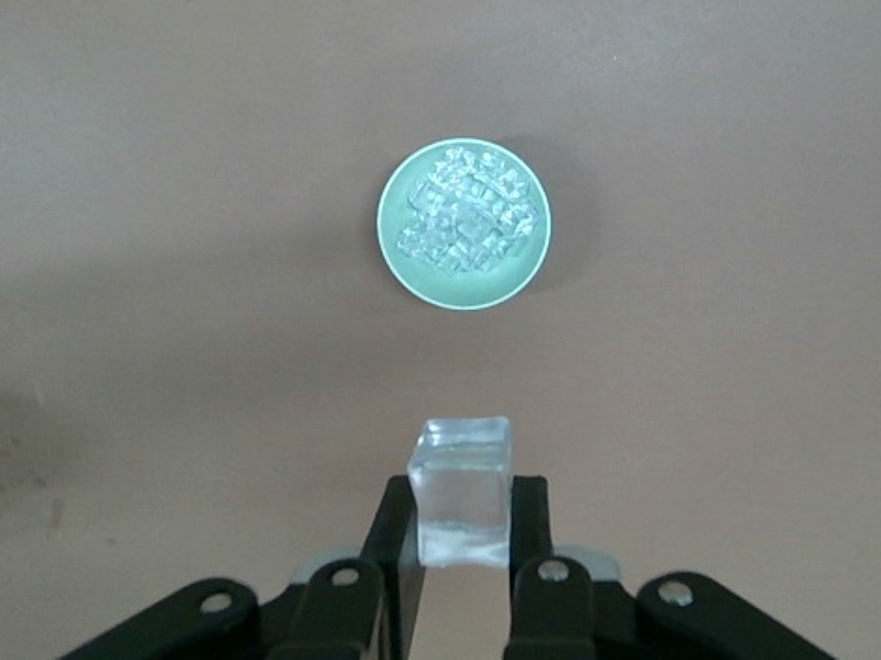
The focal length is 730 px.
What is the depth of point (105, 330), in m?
0.62
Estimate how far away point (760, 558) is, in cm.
67.0
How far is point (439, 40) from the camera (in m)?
0.58
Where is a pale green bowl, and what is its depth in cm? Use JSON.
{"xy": [391, 245], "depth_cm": 57.1}
